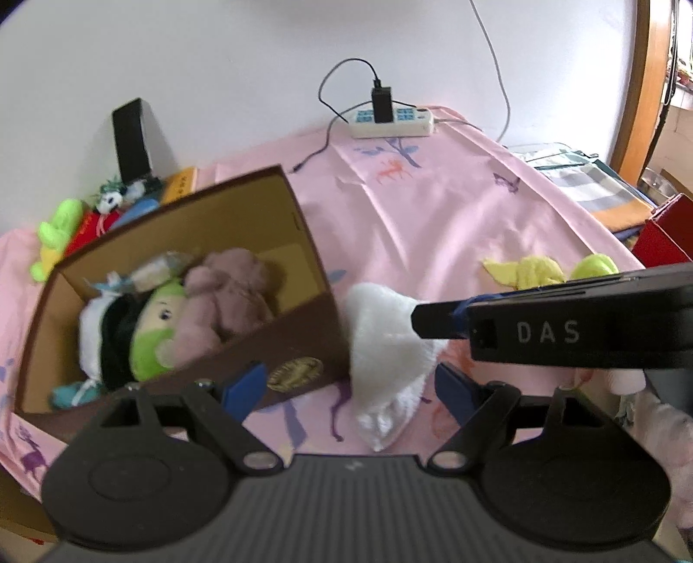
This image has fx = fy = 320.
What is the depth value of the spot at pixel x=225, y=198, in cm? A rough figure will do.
32

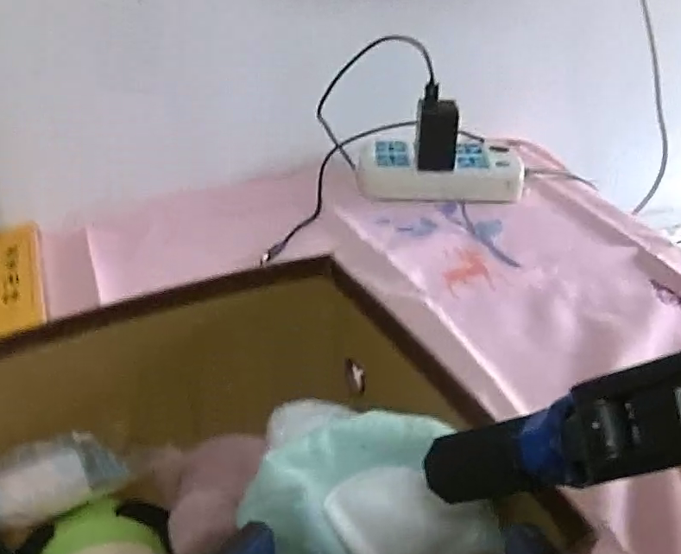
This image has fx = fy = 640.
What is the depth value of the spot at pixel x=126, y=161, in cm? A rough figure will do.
59

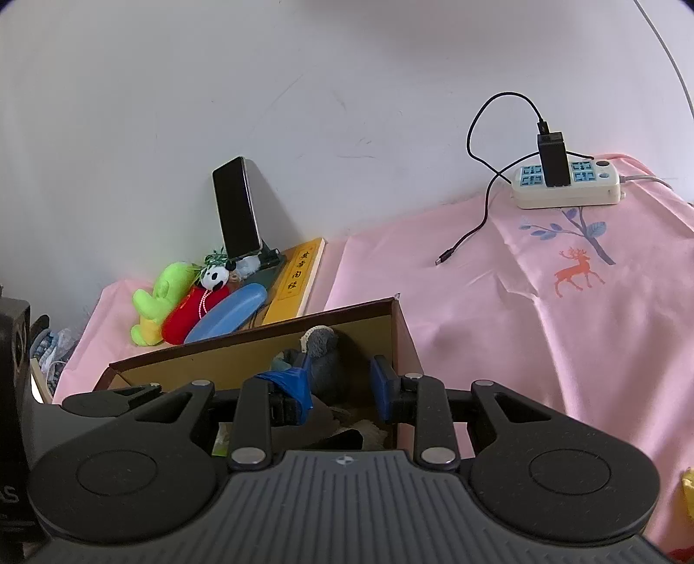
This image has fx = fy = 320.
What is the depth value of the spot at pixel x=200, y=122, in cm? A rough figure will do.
46

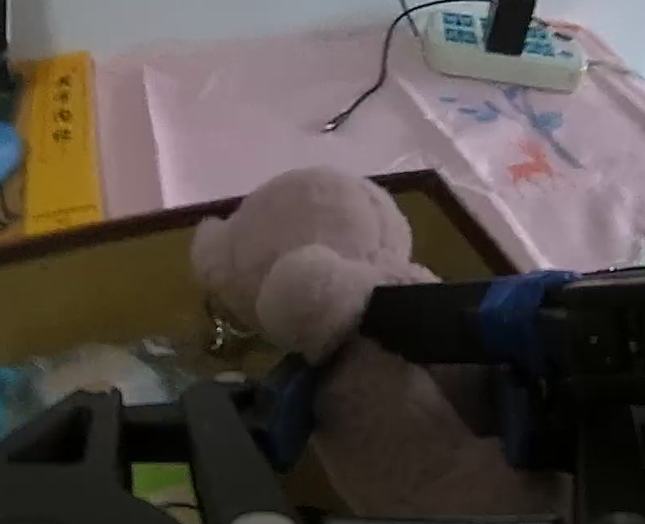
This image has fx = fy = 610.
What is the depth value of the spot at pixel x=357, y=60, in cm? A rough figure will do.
56

